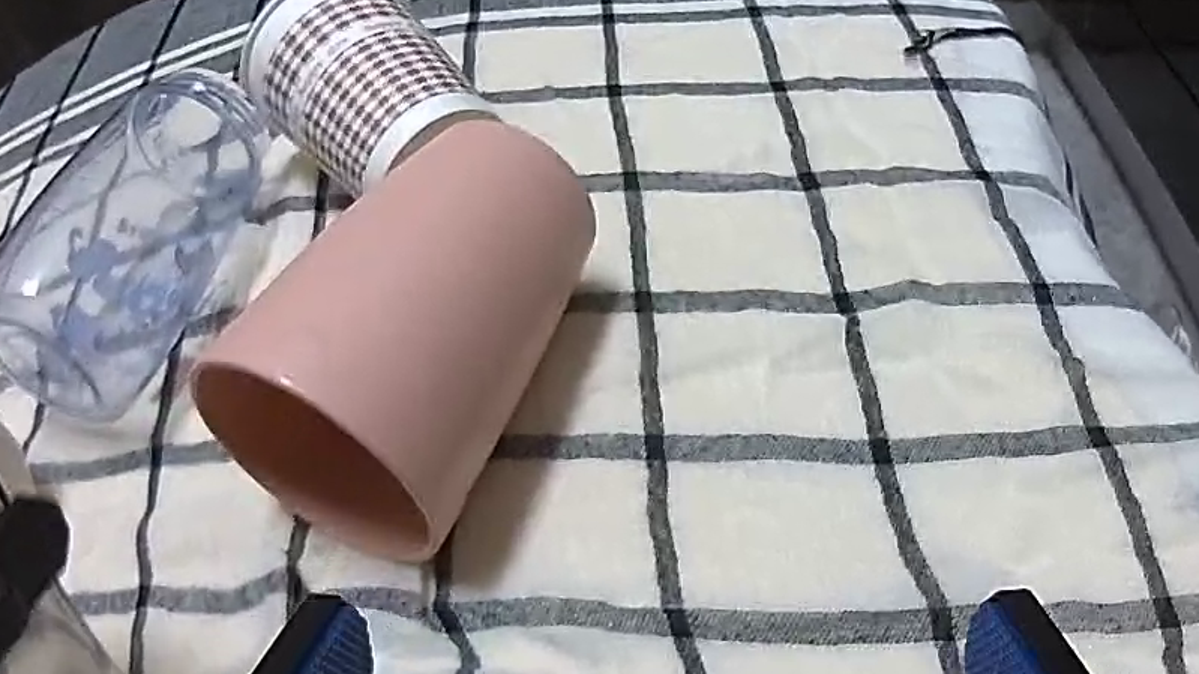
How long is the pink cup at (365, 389) in actual size?
A. 12.0 centimetres B. 8.2 centimetres
A. 12.0 centimetres
how far away is the pink cup at (365, 389) from the camera in this shot
A. 18.8 centimetres B. 113.0 centimetres C. 62.1 centimetres D. 34.2 centimetres
A. 18.8 centimetres
How wide does the hand have to open to take the pink cup at (365, 389)?
A. 3.3 centimetres B. 1.7 centimetres C. 6.5 centimetres
C. 6.5 centimetres
